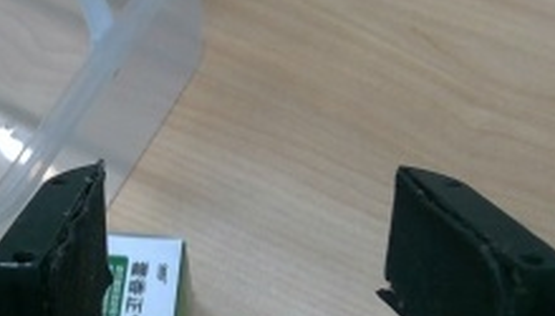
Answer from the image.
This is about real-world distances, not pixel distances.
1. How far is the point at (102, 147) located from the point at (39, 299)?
18.6 cm
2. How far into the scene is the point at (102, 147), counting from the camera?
24.3 cm
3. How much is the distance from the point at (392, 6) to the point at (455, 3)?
3.7 cm
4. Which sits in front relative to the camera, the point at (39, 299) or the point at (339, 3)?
the point at (39, 299)
